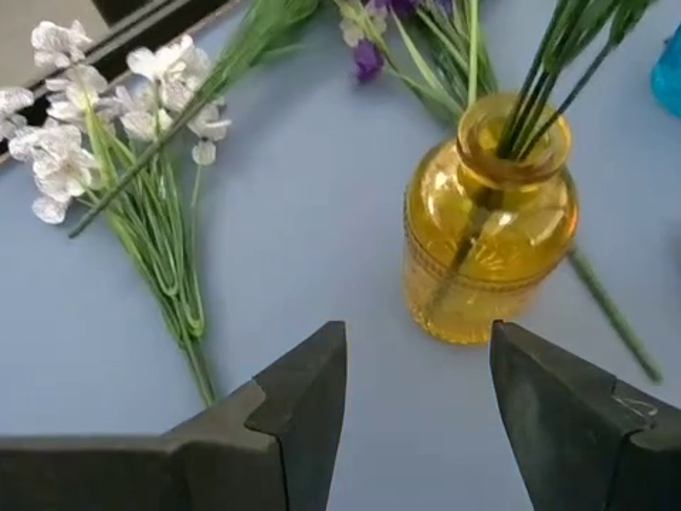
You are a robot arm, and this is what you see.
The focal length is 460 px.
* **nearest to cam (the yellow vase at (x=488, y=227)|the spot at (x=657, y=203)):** yellow vase at (x=488, y=227)
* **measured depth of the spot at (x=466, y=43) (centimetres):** 29.9
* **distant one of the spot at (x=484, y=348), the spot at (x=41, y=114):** spot at (x=41, y=114)
